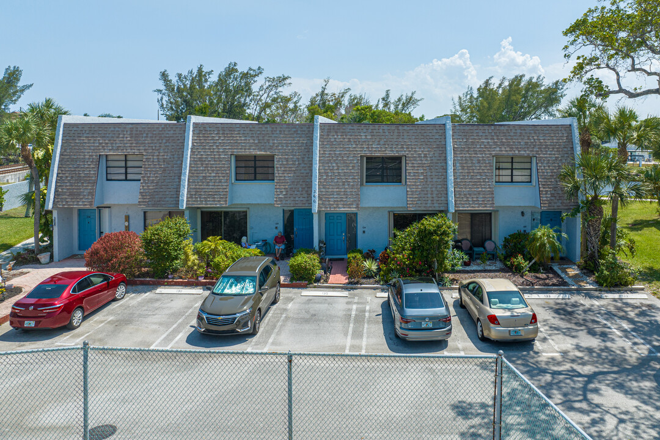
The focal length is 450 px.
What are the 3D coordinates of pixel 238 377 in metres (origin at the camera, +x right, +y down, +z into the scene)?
(-2.13, 3.64, 10.52)

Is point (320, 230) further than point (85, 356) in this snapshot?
Yes

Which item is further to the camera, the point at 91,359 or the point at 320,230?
the point at 320,230

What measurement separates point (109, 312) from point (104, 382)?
601 centimetres

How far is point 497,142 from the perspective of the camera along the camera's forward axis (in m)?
21.7

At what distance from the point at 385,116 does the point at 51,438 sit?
47.6 m

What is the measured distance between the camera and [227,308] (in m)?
13.3

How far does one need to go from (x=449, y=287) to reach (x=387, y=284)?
2490 millimetres

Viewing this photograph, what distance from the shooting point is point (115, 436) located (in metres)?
7.97

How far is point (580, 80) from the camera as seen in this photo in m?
18.9

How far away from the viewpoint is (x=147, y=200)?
21781 mm

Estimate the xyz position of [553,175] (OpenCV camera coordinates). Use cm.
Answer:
(1049, -208, 2128)

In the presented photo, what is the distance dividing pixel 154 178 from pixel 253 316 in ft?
37.9

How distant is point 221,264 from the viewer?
60.7ft

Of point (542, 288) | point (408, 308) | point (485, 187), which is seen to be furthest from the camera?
point (485, 187)

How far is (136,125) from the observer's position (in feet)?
75.0

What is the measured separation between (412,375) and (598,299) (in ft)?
33.8

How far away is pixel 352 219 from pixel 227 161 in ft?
22.0

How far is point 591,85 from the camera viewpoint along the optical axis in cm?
1864

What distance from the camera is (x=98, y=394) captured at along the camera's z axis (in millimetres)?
9648

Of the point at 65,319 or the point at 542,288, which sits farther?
the point at 542,288

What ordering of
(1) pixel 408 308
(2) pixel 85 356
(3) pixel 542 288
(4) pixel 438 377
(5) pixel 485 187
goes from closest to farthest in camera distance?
(2) pixel 85 356 < (4) pixel 438 377 < (1) pixel 408 308 < (3) pixel 542 288 < (5) pixel 485 187

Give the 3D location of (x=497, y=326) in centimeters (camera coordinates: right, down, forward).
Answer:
(471, 298, 1277)
